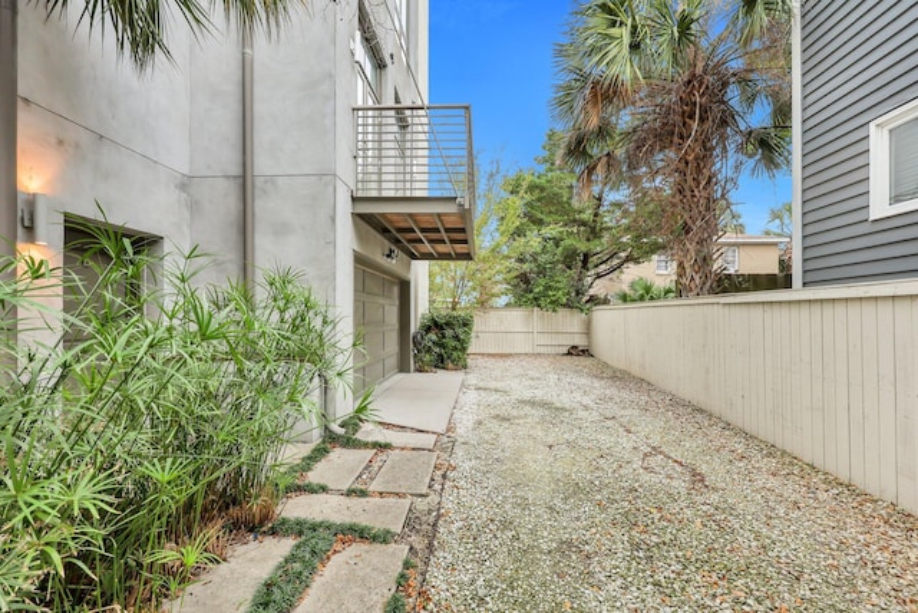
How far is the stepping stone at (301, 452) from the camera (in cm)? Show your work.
Endpoints: (282, 458), (318, 441)
Real size ≈ 40.2 cm
Size in the image = √((318 − 282)² + (458 − 441)²) = 40 px
Focal length ≈ 430 px
Distance from the camera = focal length × real size / size in the image = 430 × 40.2 / 40 = 432.1 cm
